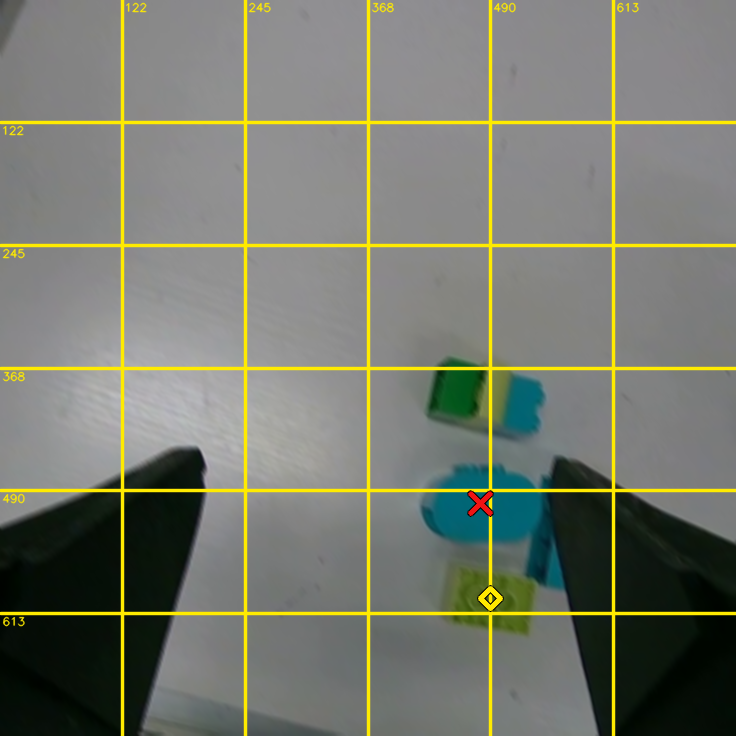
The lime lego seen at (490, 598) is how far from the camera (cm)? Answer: 35.9 cm
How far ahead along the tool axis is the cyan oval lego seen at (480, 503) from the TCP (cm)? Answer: 9.8 cm
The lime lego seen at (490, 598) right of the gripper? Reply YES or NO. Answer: YES
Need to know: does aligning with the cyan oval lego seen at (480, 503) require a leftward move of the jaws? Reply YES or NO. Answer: NO
